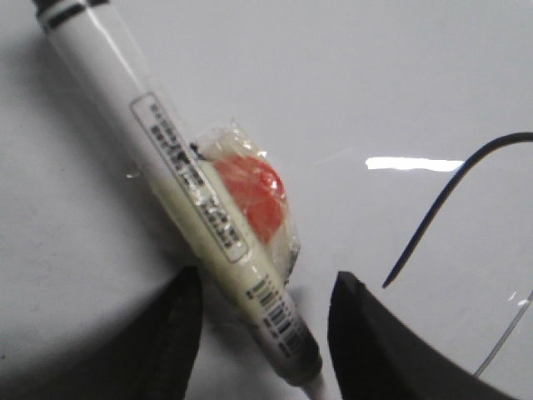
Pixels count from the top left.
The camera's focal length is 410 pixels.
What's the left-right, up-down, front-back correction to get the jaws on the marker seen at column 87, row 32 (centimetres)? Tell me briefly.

3.6 centimetres left, 7.1 centimetres up and 0.8 centimetres back in the hand's frame.

